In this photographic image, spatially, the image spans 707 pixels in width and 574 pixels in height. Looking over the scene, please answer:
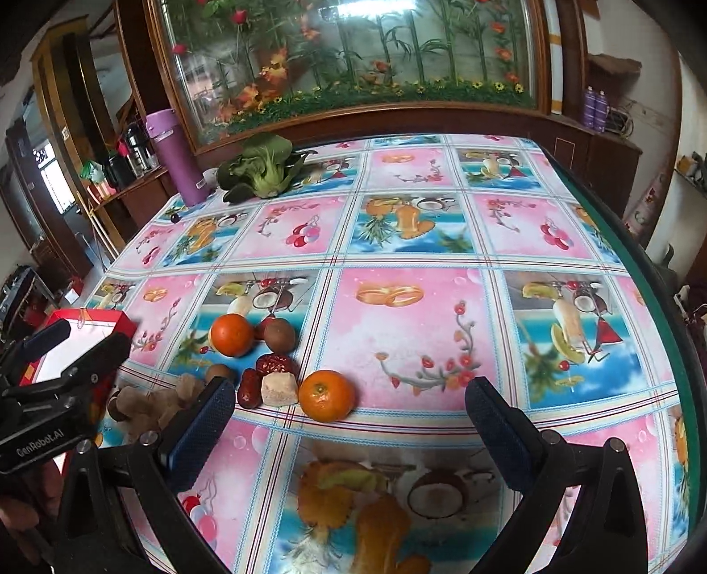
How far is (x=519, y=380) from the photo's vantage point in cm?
15.1

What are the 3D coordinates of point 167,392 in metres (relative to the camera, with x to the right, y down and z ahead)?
(-0.141, 0.078, 0.162)

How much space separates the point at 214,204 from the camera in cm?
44.2

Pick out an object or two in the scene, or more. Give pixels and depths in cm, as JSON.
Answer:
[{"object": "beige cube", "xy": [279, 390], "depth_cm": 15.8}]

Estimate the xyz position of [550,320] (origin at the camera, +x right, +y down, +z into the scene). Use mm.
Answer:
(156, 25, 176)

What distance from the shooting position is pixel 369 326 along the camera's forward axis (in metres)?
0.204

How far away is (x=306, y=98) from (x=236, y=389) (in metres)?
1.315

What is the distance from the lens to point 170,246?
1.207 ft

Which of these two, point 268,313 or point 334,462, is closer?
point 334,462

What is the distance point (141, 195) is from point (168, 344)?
1.540 metres

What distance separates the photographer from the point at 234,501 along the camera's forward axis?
0.394 feet

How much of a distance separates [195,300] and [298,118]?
43.88 inches

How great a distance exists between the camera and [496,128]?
3.118 feet

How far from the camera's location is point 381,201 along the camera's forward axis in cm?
33.4

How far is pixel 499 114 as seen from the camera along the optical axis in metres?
0.902

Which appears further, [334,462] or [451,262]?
[451,262]

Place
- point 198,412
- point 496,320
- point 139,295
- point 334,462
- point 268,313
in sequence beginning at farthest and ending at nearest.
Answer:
1. point 139,295
2. point 268,313
3. point 496,320
4. point 334,462
5. point 198,412

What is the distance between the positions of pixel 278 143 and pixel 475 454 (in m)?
0.446
